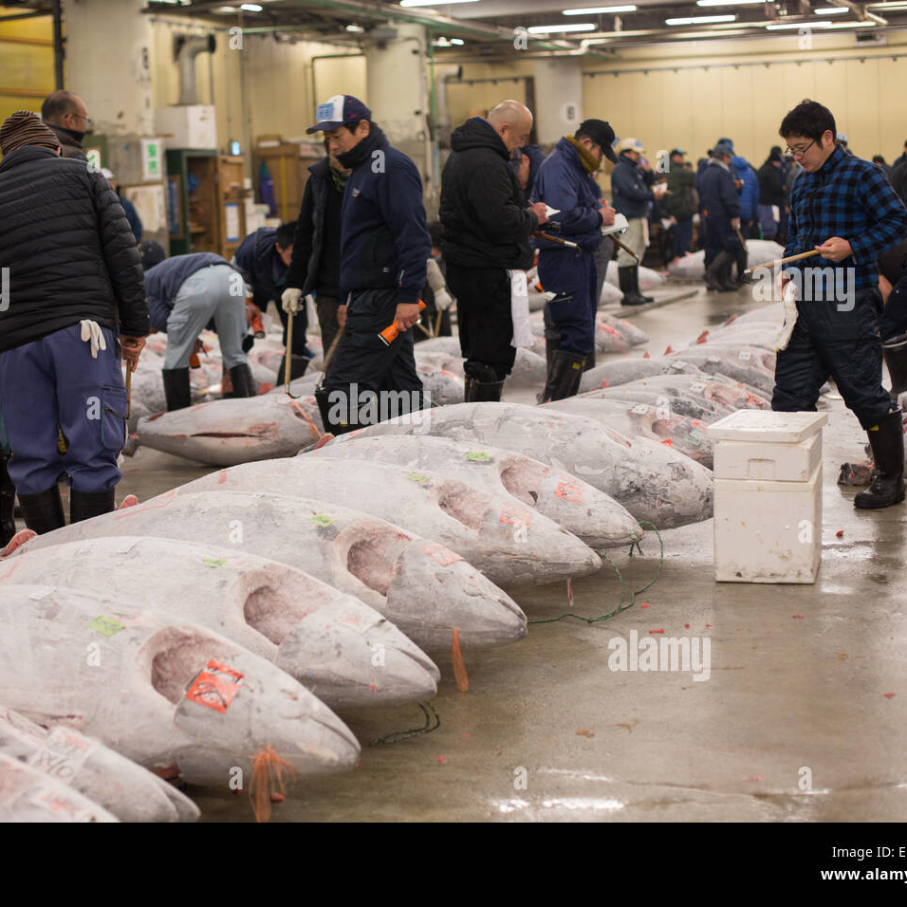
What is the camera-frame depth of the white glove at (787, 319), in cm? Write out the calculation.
Edge pixels: (791, 279), (781, 350)
Physical span across the line of sight ≈ 30.4 cm
Span in pixels = √((791 − 781)² + (350 − 279)²) = 72 px
Focal length ≈ 1330 px
Depth = focal length × physical span ÷ span in pixels = 1330 × 30.4 ÷ 72 = 561.6 cm
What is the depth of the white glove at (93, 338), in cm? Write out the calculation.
Edge pixels: (83, 320), (101, 351)
Physical span across the line of sight ≈ 13.3 cm
Span in pixels = √((101 − 83)² + (351 − 320)²) = 36 px
Depth = focal length × physical span ÷ span in pixels = 1330 × 13.3 ÷ 36 = 491.4 cm
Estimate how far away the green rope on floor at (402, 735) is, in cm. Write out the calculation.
Edge pixels: (376, 746), (430, 703)
Physical span across the line of sight ≈ 18.7 cm
Span in pixels = √((430 − 376)² + (746 − 703)²) = 69 px
Depth = focal length × physical span ÷ span in pixels = 1330 × 18.7 ÷ 69 = 360.4 cm
